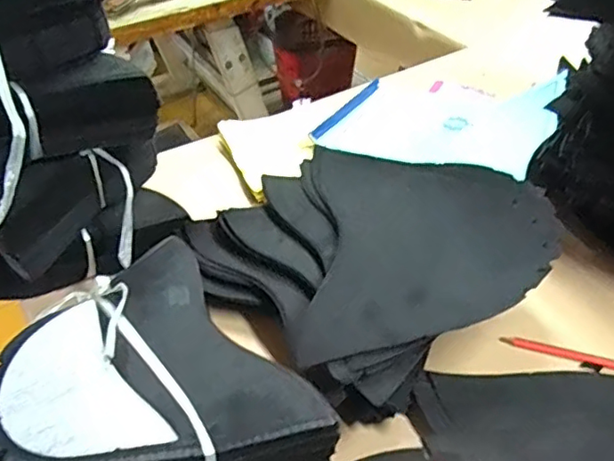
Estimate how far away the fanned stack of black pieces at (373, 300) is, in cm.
58.1
